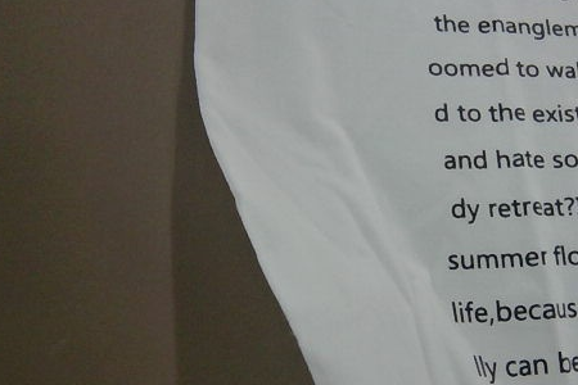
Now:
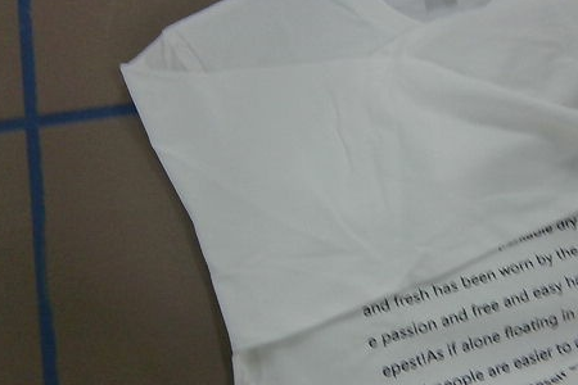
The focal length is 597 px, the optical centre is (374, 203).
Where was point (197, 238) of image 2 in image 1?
out of view
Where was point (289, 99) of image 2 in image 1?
out of view
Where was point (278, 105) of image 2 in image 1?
out of view
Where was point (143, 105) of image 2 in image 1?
out of view
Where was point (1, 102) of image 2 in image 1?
out of view
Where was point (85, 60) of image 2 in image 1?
out of view
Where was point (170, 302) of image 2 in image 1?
out of view
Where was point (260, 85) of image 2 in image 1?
out of view
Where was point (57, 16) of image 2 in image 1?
out of view
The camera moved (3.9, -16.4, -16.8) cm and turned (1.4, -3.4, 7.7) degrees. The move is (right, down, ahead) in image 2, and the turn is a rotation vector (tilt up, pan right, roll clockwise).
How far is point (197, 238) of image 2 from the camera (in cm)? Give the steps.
Match in image 1: out of view, so can't triangulate
Depth by eye ≈ 45.2 cm
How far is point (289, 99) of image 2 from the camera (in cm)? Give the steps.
Match in image 1: out of view, so can't triangulate
Depth by eye ≈ 48.4 cm
